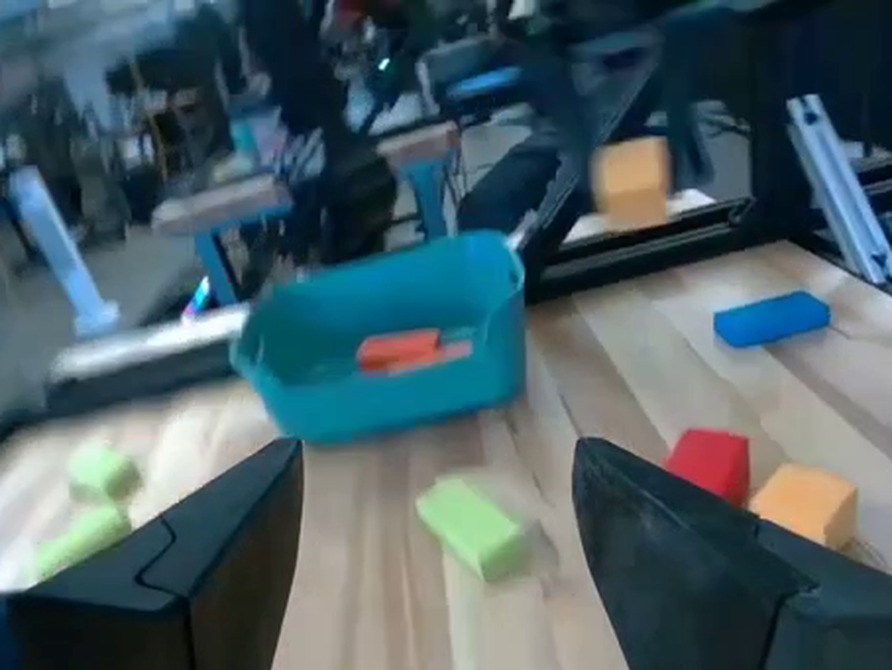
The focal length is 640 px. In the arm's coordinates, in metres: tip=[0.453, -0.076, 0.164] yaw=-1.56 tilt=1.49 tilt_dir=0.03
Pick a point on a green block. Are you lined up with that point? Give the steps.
Green block: at (476, 531)
Spot straight below the gripper: below the image
Error right in the image ≈ -0.009 m
Error up in the image ≈ 0.162 m
Image right, in the arm's axes = (cos(yaw), sin(yaw)) = (cos(-1.56), sin(-1.56)) = (0.011, -1.000)
Image up, in the arm's axes = (-sin(yaw), cos(yaw)) = (1.000, 0.011)
Move = error right × image right + error up × image up = -0.009 × (0.011, -1.000) + 0.162 × (1.000, 0.011) = (0.162, 0.011) m
New position = tip + move = (0.453, -0.076) + (0.162, 0.011) = (0.615, -0.065) m
Distance to move = √(0.162² + 0.011²) = 0.162 m
Lined up (within 0.02 m)? 0.162 ≥ 0.02, so no
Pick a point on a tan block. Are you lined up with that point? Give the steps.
Tan block: at (804, 500)
Spot straight below the gripper: below the image
Error right in the image ≈ 0.127 m
Error up in the image ≈ 0.121 m
Image right, in the arm's axes = (cos(yaw), sin(yaw)) = (cos(-1.56), sin(-1.56)) = (0.011, -1.000)
Image up, in the arm's axes = (-sin(yaw), cos(yaw)) = (1.000, 0.011)
Move = error right × image right + error up × image up = 0.127 × (0.011, -1.000) + 0.121 × (1.000, 0.011) = (0.122, -0.126) m
New position = tip + move = (0.453, -0.076) + (0.122, -0.126) = (0.575, -0.202) m
Distance to move = √(0.122² + (-0.126)²) = 0.175 m
Lined up (within 0.02 m)? 0.175 ≥ 0.02, so no
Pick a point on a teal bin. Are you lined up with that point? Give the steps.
Teal bin: at (446, 285)
Spot straight below the gripper: below the image
Error right in the image ≈ 0.008 m
Error up in the image ≈ 0.402 m
Image right, in the arm's axes = (cos(yaw), sin(yaw)) = (cos(-1.56), sin(-1.56)) = (0.011, -1.000)
Image up, in the arm's axes = (-sin(yaw), cos(yaw)) = (1.000, 0.011)
Move = error right × image right + error up × image up = 0.008 × (0.011, -1.000) + 0.402 × (1.000, 0.011) = (0.402, -0.004) m
New position = tip + move = (0.453, -0.076) + (0.402, -0.004) = (0.855, -0.080) m
Distance to move = √(0.402² + (-0.004)²) = 0.402 m
Lined up (within 0.02 m)? 0.402 ≥ 0.02, so no
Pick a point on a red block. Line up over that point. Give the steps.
Red block: at (708, 460)
Spot straight below the gripper: below the image
Error right in the image ≈ 0.104 m
Error up in the image ≈ 0.155 m
Image right, in the arm's axes = (cos(yaw), sin(yaw)) = (cos(-1.56), sin(-1.56)) = (0.011, -1.000)
Image up, in the arm's axes = (-sin(yaw), cos(yaw)) = (1.000, 0.011)
Move = error right × image right + error up × image up = 0.104 × (0.011, -1.000) + 0.155 × (1.000, 0.011) = (0.156, -0.102) m
New position = tip + move = (0.453, -0.076) + (0.156, -0.102) = (0.609, -0.178) m
Distance to move = √(0.156² + (-0.102)²) = 0.186 m
Lined up already (within 0.02 m)? 0.186 ≥ 0.02, so no
